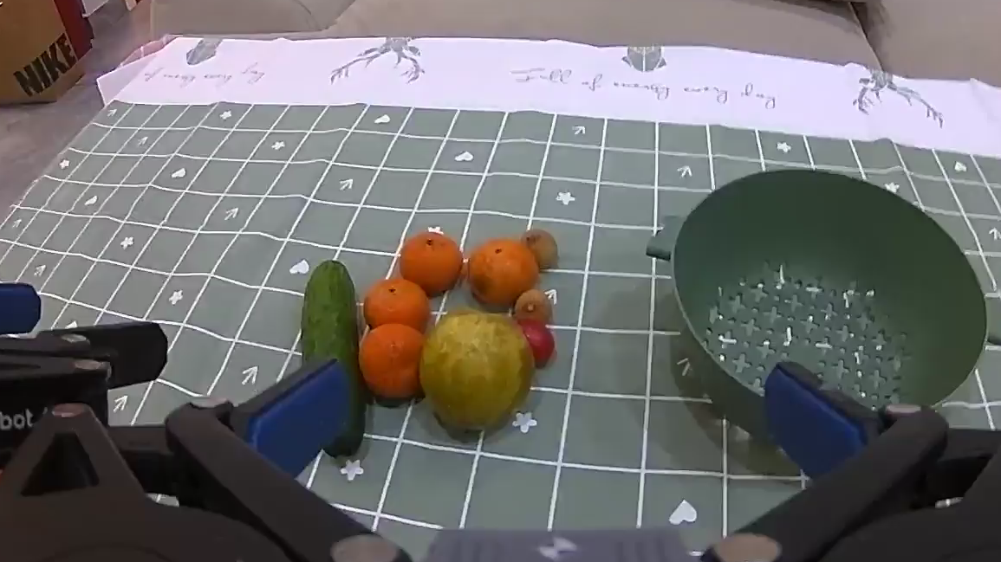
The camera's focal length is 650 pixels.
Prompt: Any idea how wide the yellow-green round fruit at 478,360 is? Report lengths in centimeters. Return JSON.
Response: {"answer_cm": 6}

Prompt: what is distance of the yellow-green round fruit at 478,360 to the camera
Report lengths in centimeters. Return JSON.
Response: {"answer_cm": 34}

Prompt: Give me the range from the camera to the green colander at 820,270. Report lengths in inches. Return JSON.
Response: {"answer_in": 18}

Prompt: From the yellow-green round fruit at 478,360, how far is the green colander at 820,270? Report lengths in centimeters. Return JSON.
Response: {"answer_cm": 26}

